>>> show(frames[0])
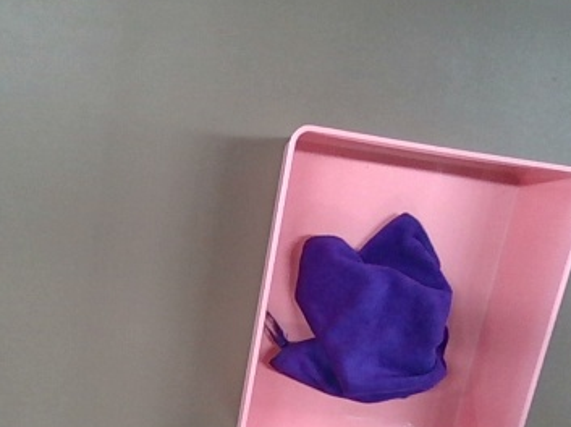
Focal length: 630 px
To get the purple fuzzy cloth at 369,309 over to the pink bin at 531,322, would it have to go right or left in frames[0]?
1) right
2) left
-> 1)
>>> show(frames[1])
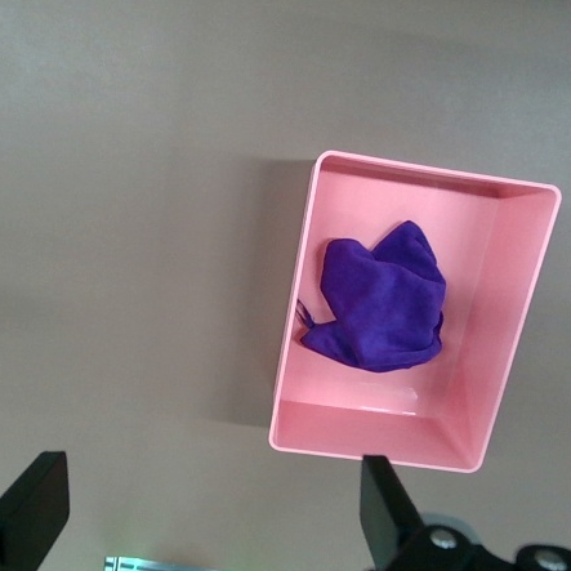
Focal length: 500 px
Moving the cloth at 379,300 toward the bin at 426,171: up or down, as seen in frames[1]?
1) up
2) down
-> 1)
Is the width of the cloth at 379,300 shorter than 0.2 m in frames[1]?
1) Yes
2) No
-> 1)
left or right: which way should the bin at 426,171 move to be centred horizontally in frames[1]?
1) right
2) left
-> 2)
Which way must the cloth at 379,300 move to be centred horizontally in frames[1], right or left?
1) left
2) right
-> 1)
